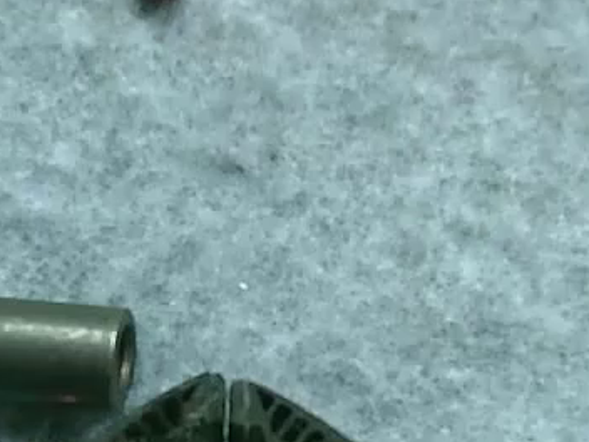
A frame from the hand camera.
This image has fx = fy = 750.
Q: Checking: how far is the surface at (230, 270) from my camera right now, in cm? Number only.
A: 14.0
Q: distance from the surface at (42, 355) to the surface at (230, 270), in cm? Number only.
A: 3.6
Q: From this vantage point, how far off is the surface at (335, 313), in cm? Number only.
A: 13.8
Q: From where the camera stands, is the surface at (223, 196) or the surface at (42, 355) closer?
A: surface at (42, 355)
Q: the depth at the surface at (10, 407), in cm? Number only.
A: 13.5
Q: What's the range from the camera to the surface at (117, 77), in cm? Number only.
A: 14.7
Q: What's the distance between the surface at (117, 77) and the surface at (335, 313), in cm? Number only.
A: 6.2
Q: Give the depth of the surface at (420, 375) relative to the camera. Report lengths in cm. Number only.
A: 13.6
